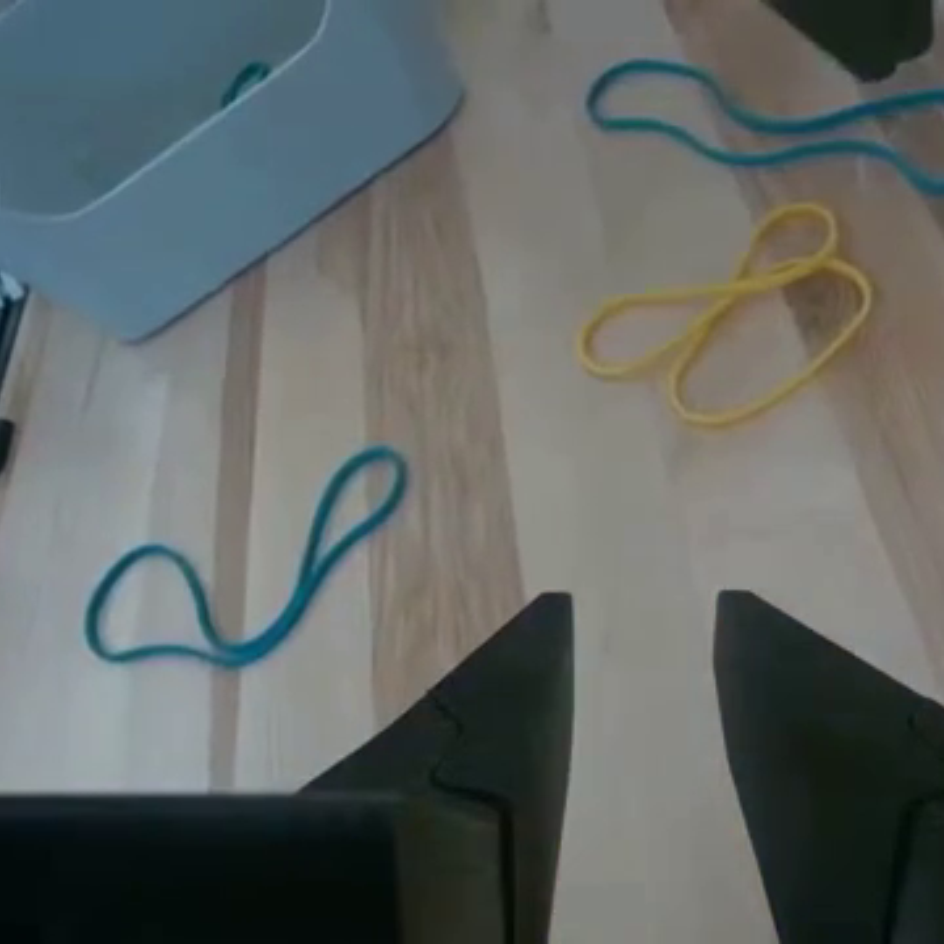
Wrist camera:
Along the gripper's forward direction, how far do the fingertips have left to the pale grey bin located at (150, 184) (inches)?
8.5in
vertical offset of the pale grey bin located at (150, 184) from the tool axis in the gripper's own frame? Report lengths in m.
Up 0.048m
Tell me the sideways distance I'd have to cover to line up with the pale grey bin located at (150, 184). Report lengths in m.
Left 0.156m
